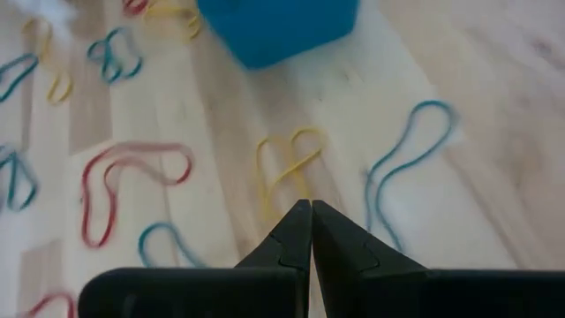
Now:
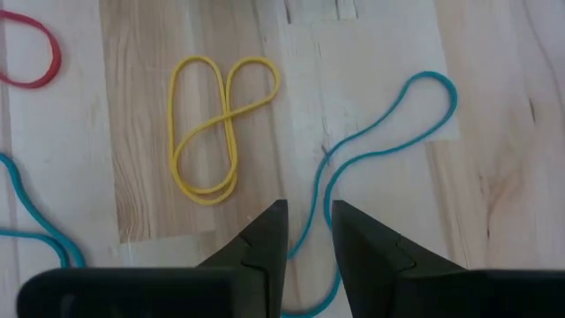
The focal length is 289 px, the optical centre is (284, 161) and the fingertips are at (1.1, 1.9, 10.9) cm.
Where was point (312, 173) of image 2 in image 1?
[361, 191]
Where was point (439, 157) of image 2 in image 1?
[456, 157]
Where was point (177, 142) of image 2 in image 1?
[266, 192]
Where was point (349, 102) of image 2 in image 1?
[373, 137]
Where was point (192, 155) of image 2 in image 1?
[276, 200]
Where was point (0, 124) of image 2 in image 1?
[164, 208]
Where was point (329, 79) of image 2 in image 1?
[355, 126]
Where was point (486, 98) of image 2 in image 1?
[479, 106]
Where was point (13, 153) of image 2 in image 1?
[172, 223]
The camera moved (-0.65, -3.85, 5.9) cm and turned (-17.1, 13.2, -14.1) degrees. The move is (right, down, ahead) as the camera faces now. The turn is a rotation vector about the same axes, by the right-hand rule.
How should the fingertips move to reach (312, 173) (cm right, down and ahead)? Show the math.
Match in image 1: (361, 191)
Lens distortion: small
With the camera's turn undone = (361, 191) rotated by (17.1, -13.2, 14.1) degrees = (294, 114)
Parallax in y = 114 - 173 = -59 px
Pixels from centre = 114 - 161 = -47 px
Depth = (focal length · move down - pixels from centre · move ahead) / parallax = (289 · (-3.85) - (-47) · 5.9) / (-59) = (-1112.65 - (-277.3)) / (-59) = -835.35 / (-59) = 14.2 cm
Right of the camera = (x - centre x) · depth / focal length = (312 - 284) · 14.2 / 289 = 1.4 cm
Down from the camera = (y - centre y) · depth / focal length = (173 - 161) · 14.2 / 289 = 0.6 cm
Offset = (right, down, depth) - fingertips = (1.4, 0.6, 14.2) - (1.1, 1.9, 10.9) = (0.3, -1.3, 3.3) cm
Is that point where the fingertips would close? no
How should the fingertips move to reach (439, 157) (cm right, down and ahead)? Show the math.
Match in image 1: (456, 157)
Lens distortion: small
With the camera's turn undone = (456, 157) rotated by (17.1, -13.2, 14.1) degrees = (385, 105)
Parallax in x = 385 - 439 = -54 px
Pixels from centre = 385 - 284 = 101 px
Depth = (focal length · move right - pixels from centre · move ahead) / parallax = (289 · (-0.65) - 101 · 5.9) / (-54) = (-187.85 - 595.9) / (-54) = -783.75 / (-54) = 14.5 cm
Right of the camera = (x - centre x) · depth / focal length = (439 - 284) · 14.5 / 289 = 7.8 cm
Down from the camera = (y - centre y) · depth / focal length = (157 - 161) · 14.5 / 289 = -0.2 cm
Offset = (right, down, depth) - fingertips = (7.8, -0.2, 14.5) - (1.1, 1.9, 10.9) = (6.7, -2.1, 3.6) cm
Is that point where the fingertips would close? no
